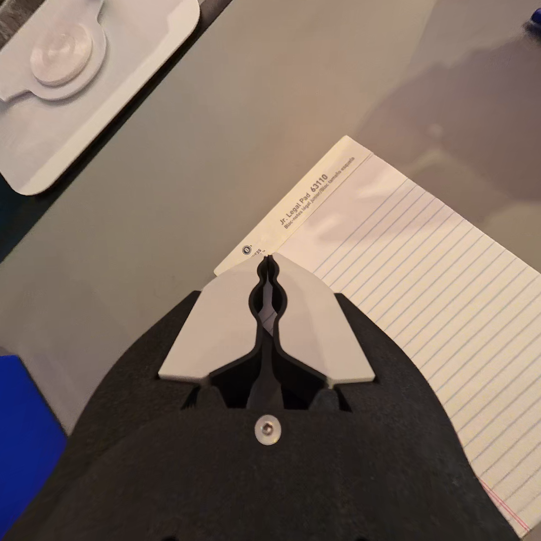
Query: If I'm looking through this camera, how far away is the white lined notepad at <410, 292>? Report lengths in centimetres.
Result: Approx. 13.3 centimetres.
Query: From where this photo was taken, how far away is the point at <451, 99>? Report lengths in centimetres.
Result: Approx. 14.4 centimetres.
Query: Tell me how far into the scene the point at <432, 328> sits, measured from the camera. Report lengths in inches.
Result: Approx. 5.0 inches.
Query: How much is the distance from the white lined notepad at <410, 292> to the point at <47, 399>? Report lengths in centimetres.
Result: Approx. 26.2 centimetres.
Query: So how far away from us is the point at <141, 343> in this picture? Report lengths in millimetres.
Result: Approx. 72 millimetres.
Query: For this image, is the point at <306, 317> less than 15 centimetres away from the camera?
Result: Yes.
